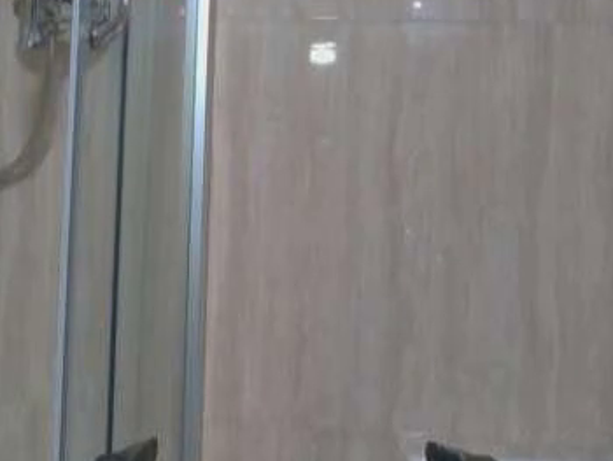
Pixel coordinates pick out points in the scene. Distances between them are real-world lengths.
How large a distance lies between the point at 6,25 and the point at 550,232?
110.3 centimetres

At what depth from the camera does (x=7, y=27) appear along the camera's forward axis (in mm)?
1133

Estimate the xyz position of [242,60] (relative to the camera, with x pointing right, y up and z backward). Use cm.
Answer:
(-13.0, 24.8, -112.7)

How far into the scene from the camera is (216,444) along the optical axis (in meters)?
1.02

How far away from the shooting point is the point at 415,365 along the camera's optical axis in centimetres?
104.7

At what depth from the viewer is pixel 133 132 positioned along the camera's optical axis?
0.76 meters

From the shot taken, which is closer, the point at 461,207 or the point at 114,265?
the point at 114,265

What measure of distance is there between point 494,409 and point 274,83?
2.017ft

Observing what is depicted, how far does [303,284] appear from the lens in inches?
42.02

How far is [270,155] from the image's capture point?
1104mm

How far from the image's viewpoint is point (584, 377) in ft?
3.41

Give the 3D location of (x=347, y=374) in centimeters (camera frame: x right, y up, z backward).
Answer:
(7.1, -19.8, -104.0)

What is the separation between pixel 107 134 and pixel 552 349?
81.3 centimetres

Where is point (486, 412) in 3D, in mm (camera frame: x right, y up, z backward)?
(320, -248, -1037)

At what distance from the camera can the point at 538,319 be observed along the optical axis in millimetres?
1057

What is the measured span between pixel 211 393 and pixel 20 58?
633 mm

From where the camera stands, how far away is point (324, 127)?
3.638 ft

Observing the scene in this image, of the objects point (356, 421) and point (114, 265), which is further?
point (356, 421)

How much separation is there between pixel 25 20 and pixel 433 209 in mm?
805

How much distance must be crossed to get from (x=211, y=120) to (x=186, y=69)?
8.6 cm
